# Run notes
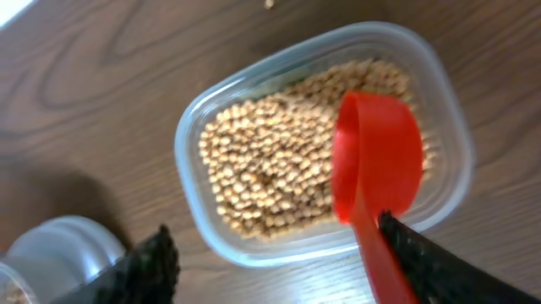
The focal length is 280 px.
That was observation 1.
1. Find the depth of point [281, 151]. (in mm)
187 millimetres.
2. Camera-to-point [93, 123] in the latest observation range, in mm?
Close to 291 millimetres.
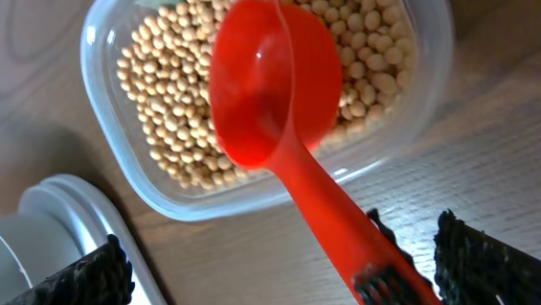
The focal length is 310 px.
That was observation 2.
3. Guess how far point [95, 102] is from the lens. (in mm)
Roughly 163 millimetres.
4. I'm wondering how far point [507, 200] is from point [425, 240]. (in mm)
It's about 45 millimetres.
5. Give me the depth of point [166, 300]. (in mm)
Around 307 millimetres.
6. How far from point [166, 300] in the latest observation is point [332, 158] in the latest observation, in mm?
I'd say 264 millimetres.
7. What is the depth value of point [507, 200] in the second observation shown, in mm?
Approximately 152 millimetres.
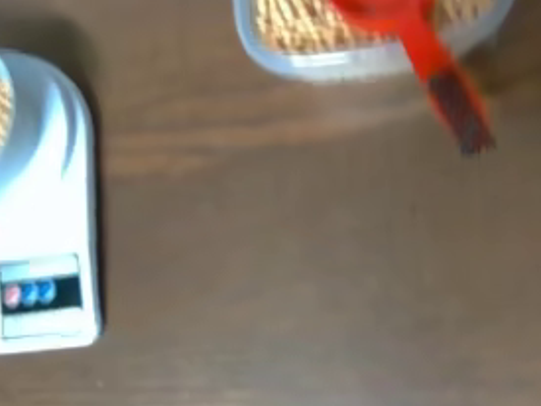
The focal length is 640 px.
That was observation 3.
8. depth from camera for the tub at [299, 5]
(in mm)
About 399 millimetres.
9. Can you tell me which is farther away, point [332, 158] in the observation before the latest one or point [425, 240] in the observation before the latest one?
Point [425, 240] in the observation before the latest one is further away.
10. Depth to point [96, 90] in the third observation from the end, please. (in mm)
The depth is 288 millimetres.
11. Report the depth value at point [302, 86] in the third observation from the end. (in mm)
Roughly 175 millimetres from the viewpoint.
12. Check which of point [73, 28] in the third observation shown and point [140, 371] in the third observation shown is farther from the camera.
Farther: point [73, 28] in the third observation shown
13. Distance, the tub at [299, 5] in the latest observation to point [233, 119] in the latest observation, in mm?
It comes to 95 millimetres.
